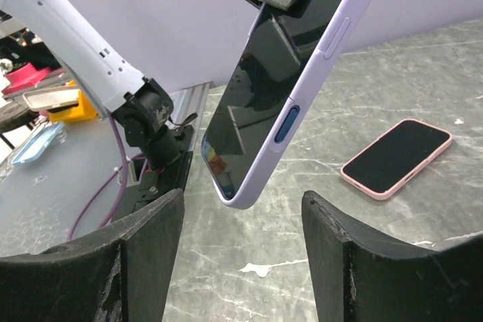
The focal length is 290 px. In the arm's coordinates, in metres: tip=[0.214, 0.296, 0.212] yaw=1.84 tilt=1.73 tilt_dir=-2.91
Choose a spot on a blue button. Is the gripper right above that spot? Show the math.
Blue button: pixel (292, 115)
Spot straight below the gripper: (243, 196)
Error right in the image ≈ 0.032 m
Error up in the image ≈ 0.010 m
Image right, in the arm's axes = (cos(yaw), sin(yaw)) = (cos(1.84), sin(1.84)) = (-0.266, 0.964)
Image up, in the arm's axes = (-sin(yaw), cos(yaw)) = (-0.964, -0.266)
Move = error right × image right + error up × image up = 0.032 × (-0.266, 0.964) + 0.010 × (-0.964, -0.266) = (-0.018, 0.028) m
Target = tip + move = (0.214, 0.296) + (-0.018, 0.028) = (0.196, 0.324) m
Distance to move = √((-0.018)² + 0.028²) = 0.033 m
Lined up (within 0.02 m)? 0.033 ≥ 0.02, so no
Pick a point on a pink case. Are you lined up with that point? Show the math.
Pink case: pixel (376, 196)
Spot straight below the gripper: (243, 196)
Error right in the image ≈ 0.109 m
Error up in the image ≈ 0.144 m
Image right, in the arm's axes = (cos(yaw), sin(yaw)) = (cos(1.84), sin(1.84)) = (-0.266, 0.964)
Image up, in the arm's axes = (-sin(yaw), cos(yaw)) = (-0.964, -0.266)
Move = error right × image right + error up × image up = 0.109 × (-0.266, 0.964) + 0.144 × (-0.964, -0.266) = (-0.168, 0.067) m
Target = tip + move = (0.214, 0.296) + (-0.168, 0.067) = (0.046, 0.363) m
Distance to move = √((-0.168)² + 0.067²) = 0.181 m
Lined up (within 0.02 m)? 0.181 ≥ 0.02, so no
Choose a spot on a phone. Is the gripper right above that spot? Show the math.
Phone: pixel (406, 147)
Spot straight below the gripper: (243, 196)
Error right in the image ≈ 0.171 m
Error up in the image ≈ 0.214 m
Image right, in the arm's axes = (cos(yaw), sin(yaw)) = (cos(1.84), sin(1.84)) = (-0.266, 0.964)
Image up, in the arm's axes = (-sin(yaw), cos(yaw)) = (-0.964, -0.266)
Move = error right × image right + error up × image up = 0.171 × (-0.266, 0.964) + 0.214 × (-0.964, -0.266) = (-0.252, 0.108) m
Target = tip + move = (0.214, 0.296) + (-0.252, 0.108) = (-0.038, 0.404) m
Distance to move = √((-0.252)² + 0.108²) = 0.274 m
Lined up (within 0.02 m)? 0.274 ≥ 0.02, so no
